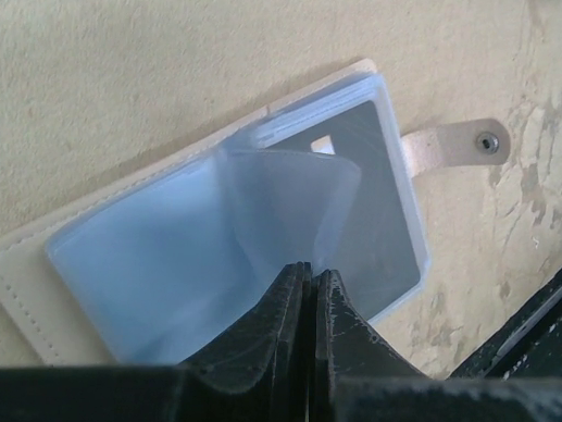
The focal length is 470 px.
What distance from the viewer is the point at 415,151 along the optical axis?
226 millimetres

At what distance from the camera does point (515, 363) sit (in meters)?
0.317

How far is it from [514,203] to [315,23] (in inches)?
7.47

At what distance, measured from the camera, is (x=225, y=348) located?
0.276 ft

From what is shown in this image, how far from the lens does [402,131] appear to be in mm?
223

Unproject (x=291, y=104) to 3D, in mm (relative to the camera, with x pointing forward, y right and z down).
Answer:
(176, 4, -40)

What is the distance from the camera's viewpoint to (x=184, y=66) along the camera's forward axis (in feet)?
0.520

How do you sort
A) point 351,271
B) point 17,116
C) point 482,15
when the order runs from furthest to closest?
point 482,15, point 351,271, point 17,116

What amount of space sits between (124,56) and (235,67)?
0.038 meters

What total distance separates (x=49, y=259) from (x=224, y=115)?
0.071 metres

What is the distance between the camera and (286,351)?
8.2 centimetres

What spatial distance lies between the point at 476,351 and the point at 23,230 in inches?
10.27

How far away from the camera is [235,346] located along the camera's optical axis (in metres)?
0.085

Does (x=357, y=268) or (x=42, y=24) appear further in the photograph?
(x=357, y=268)

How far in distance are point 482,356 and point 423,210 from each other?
0.398ft

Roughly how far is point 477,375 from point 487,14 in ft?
0.728

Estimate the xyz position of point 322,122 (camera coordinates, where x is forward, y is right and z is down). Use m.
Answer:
(0.169, 0.015, -0.032)

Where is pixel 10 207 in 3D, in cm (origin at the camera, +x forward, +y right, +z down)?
(13.7, -7.3, -0.1)

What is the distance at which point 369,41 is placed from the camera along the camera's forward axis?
0.203 m

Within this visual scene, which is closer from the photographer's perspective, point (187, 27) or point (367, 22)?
point (187, 27)

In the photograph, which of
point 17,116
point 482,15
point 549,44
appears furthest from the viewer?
point 549,44

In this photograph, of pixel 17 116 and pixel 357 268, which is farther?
pixel 357 268

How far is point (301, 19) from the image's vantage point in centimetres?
18.2
